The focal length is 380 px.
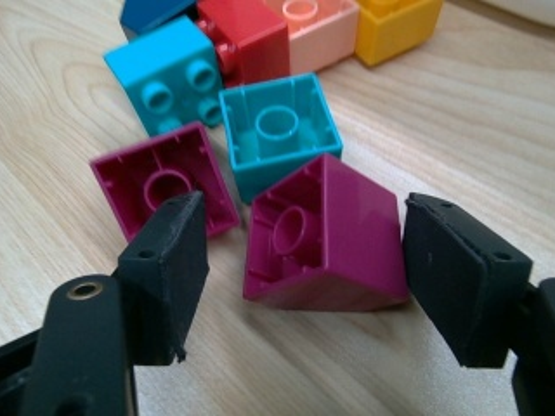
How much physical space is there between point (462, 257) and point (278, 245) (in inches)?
1.75

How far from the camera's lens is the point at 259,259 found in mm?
104

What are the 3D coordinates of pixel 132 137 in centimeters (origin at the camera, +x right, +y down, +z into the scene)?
(-5.6, -2.7, 14.4)

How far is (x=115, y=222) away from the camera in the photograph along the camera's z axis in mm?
125

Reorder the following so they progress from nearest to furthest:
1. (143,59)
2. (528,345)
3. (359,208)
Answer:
(528,345) → (359,208) → (143,59)

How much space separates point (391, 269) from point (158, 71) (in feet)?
0.293

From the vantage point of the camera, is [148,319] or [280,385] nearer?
[148,319]

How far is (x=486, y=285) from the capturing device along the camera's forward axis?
0.213 ft

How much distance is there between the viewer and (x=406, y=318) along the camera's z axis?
4.07 inches

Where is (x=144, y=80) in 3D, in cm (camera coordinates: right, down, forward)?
(-4.1, -3.9, 11.5)

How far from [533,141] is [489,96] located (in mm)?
24

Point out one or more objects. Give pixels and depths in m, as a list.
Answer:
- glossy magenta plastic sloped brick [326,236]: 0.084 m

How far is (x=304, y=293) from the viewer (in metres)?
0.093

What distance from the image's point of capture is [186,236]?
0.078 meters

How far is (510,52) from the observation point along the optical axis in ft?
0.499

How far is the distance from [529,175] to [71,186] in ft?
0.513

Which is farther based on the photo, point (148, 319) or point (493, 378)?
point (493, 378)

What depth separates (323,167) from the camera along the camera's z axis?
0.092m
